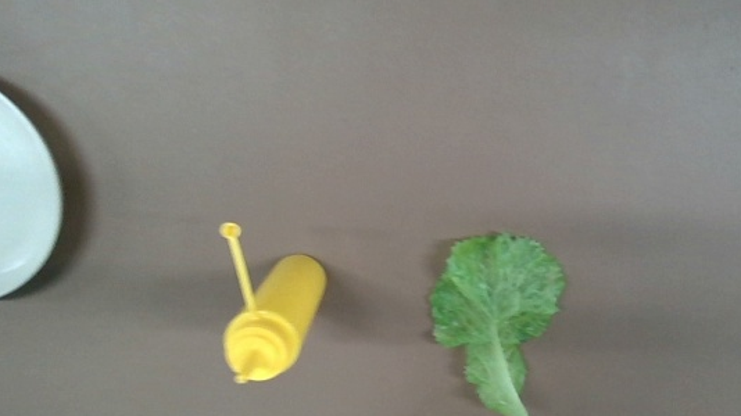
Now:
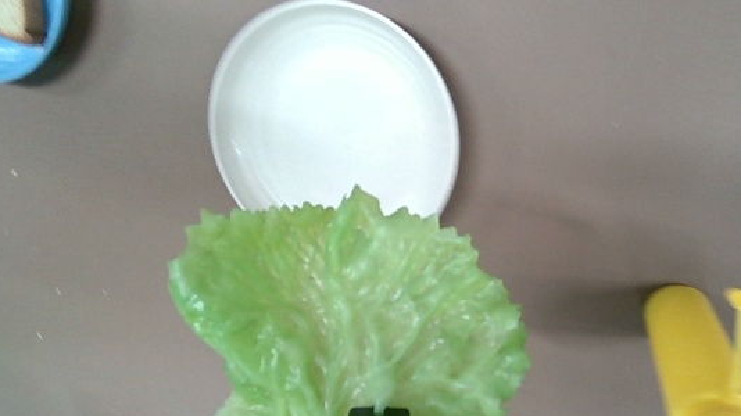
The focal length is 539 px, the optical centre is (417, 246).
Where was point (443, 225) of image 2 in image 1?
[82, 248]
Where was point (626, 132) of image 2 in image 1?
[205, 135]
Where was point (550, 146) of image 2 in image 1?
[149, 158]
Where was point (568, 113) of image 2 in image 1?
[154, 128]
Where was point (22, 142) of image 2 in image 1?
out of view
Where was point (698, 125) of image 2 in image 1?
[258, 119]
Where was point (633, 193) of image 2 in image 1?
[229, 185]
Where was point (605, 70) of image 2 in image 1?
[171, 87]
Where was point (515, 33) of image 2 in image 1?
[89, 69]
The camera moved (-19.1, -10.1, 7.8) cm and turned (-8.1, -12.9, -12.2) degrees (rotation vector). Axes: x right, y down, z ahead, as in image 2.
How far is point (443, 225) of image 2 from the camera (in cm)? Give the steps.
Same point in image 1: (82, 248)
Lens distortion: small
Without the rotation = (82, 248) rotated by (8.1, 12.9, 12.2) degrees = (241, 122)
Shift in x = 241 − 443 = -202 px
Pixels from centre = 241 − 417 = -176 px
Depth = (focal length × move right − pixels from centre × move ahead) ÷ shift = (539 × (-19.1) − (-176) × 7.8) ÷ (-202) = (-10294.9 − (-1372.8)) ÷ (-202) = -8922.1 ÷ (-202) = 44.2 cm
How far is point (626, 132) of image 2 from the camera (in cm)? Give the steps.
Same point in image 1: (205, 135)
Lens distortion: small
Without the rotation = (205, 135) rotated by (8.1, 12.9, 12.2) degrees = (364, 32)
Shift in x = 364 − 626 = -262 px
Pixels from centre = 364 − 417 = -53 px
Depth = (focal length × move right − pixels from centre × move ahead) ÷ shift = (539 × (-19.1) − (-53) × 7.8) ÷ (-262) = (-10294.9 − (-413.4)) ÷ (-262) = -9881.5 ÷ (-262) = 37.7 cm
